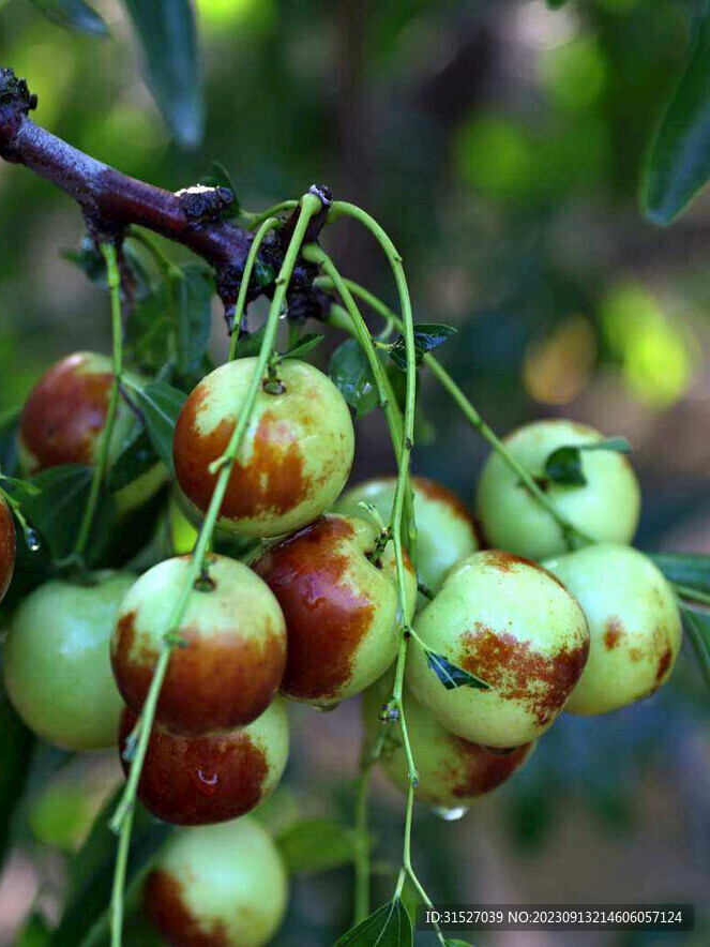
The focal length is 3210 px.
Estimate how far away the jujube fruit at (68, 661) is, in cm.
58.3
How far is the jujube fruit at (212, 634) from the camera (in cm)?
52.2
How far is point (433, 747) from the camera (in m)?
0.58
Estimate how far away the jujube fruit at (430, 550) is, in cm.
60.1
